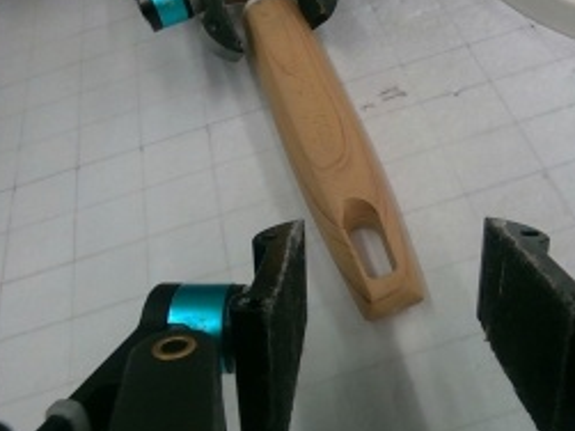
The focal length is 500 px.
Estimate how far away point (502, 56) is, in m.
0.164
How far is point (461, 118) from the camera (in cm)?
15.4
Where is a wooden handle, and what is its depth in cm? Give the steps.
Location: (324, 138)
Opposite edges: (295, 168), (364, 138)
Apparent span = √((364 - 295)² + (168 - 138)²) = 75 px
Real span ≈ 2.1 cm
Distance = focal length · real span / apparent span = 500 · 2.1 / 75 = 14.0 cm
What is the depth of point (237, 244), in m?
0.144
